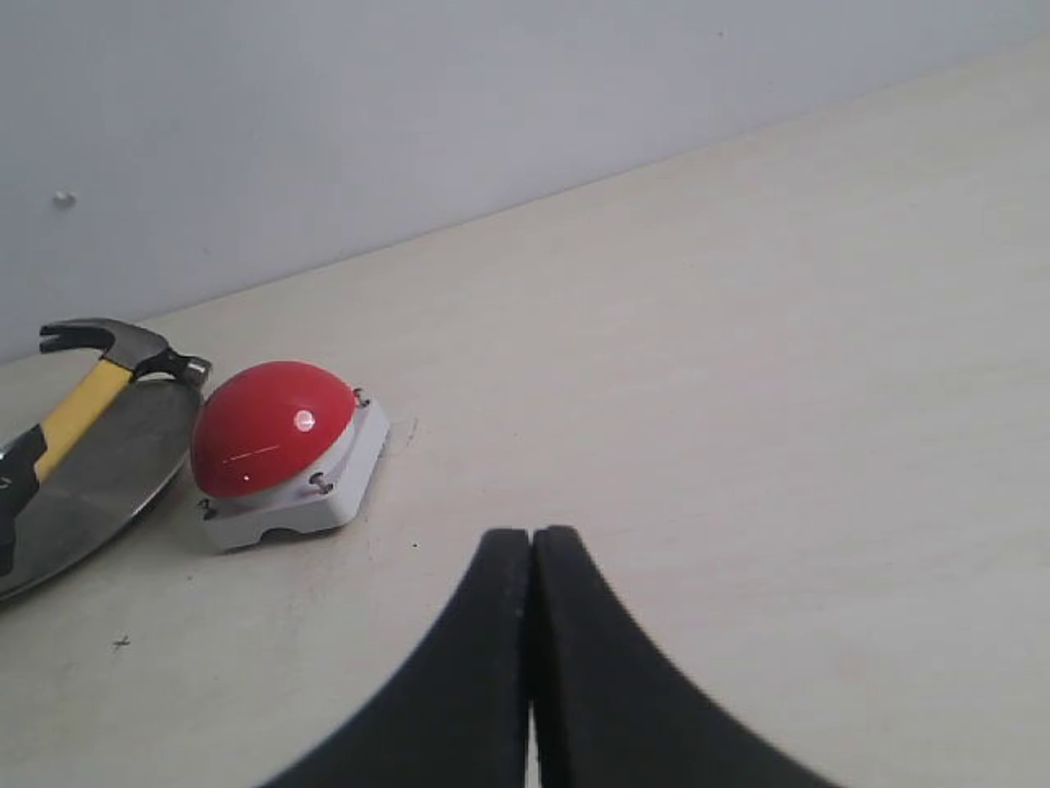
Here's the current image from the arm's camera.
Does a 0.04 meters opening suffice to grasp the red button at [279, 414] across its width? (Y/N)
N.
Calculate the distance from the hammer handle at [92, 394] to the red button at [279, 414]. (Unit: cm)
14.8 centimeters.
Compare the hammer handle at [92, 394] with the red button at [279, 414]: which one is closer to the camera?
The red button.
